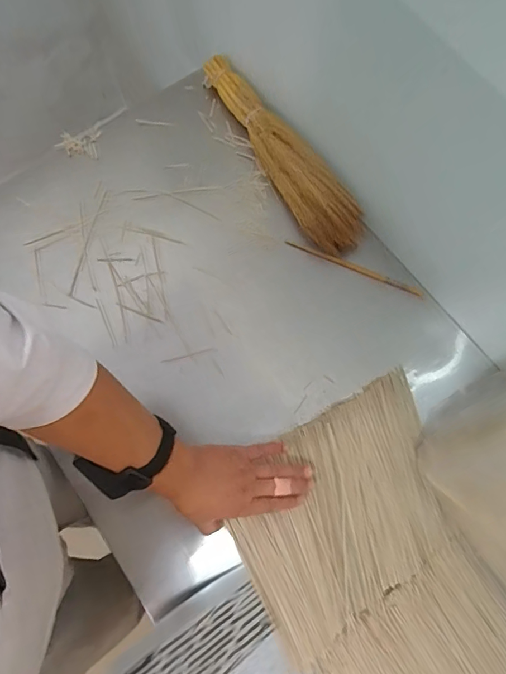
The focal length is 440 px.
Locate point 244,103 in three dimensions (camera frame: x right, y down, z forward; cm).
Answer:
(-1.4, -39.6, 74.5)

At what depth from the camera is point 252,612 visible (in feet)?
1.839

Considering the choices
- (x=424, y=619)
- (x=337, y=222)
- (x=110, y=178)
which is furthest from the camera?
(x=110, y=178)

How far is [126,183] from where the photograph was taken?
0.750 m

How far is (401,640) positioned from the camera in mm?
549

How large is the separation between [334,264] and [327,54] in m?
0.698

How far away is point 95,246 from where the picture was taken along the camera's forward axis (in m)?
0.721

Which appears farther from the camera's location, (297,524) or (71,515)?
(71,515)

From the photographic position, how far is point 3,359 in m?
0.291

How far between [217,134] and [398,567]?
0.746 meters

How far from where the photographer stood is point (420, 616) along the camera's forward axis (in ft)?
1.832

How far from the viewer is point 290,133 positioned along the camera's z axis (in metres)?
0.697

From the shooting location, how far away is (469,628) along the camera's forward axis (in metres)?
0.555

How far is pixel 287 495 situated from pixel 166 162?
1.902 feet

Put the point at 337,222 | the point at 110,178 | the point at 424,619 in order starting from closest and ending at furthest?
1. the point at 424,619
2. the point at 337,222
3. the point at 110,178

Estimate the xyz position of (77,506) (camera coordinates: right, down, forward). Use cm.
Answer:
(-29.9, 28.9, 74.8)

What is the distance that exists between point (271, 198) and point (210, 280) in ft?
0.582

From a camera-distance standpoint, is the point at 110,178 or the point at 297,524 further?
the point at 110,178

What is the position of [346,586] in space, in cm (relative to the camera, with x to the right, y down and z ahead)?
(12.2, 32.5, 57.3)

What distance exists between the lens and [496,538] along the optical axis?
21.43 inches

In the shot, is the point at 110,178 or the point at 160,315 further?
the point at 110,178

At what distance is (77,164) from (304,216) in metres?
0.409

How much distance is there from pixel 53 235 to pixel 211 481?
0.489 m
